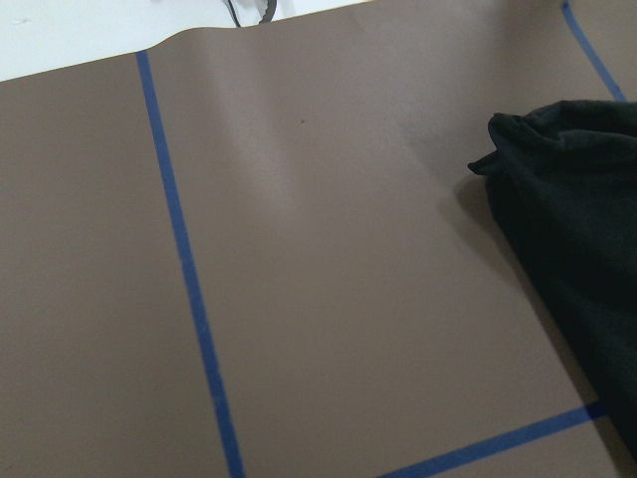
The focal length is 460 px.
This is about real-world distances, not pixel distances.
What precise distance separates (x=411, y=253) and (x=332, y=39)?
0.715 feet

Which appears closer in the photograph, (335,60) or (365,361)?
(365,361)

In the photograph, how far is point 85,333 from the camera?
0.331 meters

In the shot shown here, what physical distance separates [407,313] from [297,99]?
0.206 metres

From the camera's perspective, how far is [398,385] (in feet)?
1.042

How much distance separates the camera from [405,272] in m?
0.346

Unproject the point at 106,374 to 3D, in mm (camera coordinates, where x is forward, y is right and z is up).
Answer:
(321, -147, -92)

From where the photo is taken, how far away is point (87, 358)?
324 millimetres

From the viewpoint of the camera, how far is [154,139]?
0.388 meters

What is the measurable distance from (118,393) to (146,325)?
0.049 meters

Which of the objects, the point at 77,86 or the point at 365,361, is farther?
the point at 77,86

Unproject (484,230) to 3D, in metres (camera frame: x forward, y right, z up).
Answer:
(0.358, 0.128, 0.009)

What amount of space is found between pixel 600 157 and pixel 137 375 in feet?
1.221

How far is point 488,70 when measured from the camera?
1.362 ft

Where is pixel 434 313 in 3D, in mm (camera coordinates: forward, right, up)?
(335, 84, -52)

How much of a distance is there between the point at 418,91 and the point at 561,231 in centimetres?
16.9

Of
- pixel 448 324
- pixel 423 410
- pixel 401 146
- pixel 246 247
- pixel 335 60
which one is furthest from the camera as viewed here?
pixel 335 60

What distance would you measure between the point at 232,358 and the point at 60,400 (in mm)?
119

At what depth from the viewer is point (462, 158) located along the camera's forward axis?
38.1 centimetres

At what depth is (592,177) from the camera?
1.149ft

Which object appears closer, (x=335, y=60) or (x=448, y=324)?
(x=448, y=324)

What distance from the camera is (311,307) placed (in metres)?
0.337

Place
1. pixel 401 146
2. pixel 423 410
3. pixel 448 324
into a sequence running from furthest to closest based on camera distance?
pixel 401 146 → pixel 448 324 → pixel 423 410
